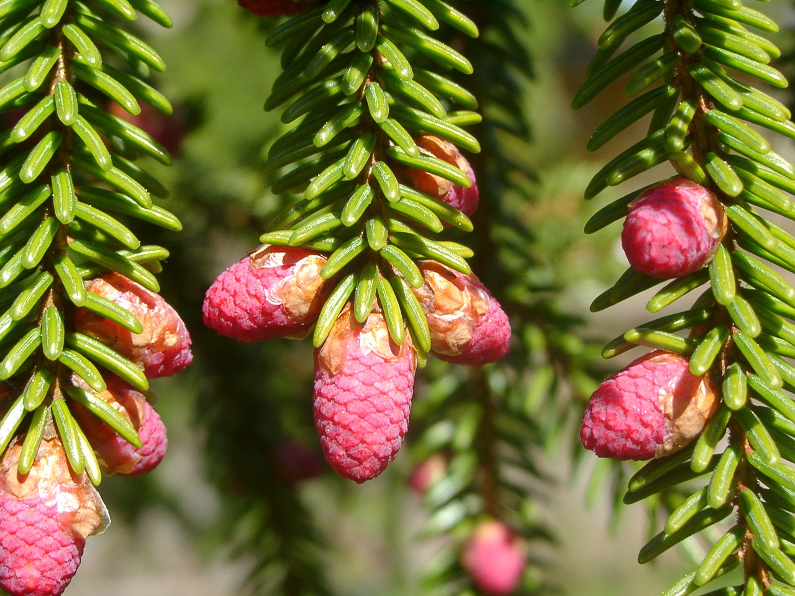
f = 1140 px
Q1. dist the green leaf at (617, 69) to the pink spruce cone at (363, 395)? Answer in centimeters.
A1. approximately 3.6cm

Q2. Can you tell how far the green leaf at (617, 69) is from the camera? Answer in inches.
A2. approximately 3.8in

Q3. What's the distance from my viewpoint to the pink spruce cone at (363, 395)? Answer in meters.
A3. approximately 0.084m

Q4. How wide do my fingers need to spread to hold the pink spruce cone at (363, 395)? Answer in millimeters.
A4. approximately 7mm

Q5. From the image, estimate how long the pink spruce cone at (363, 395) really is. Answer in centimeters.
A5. approximately 1.3cm

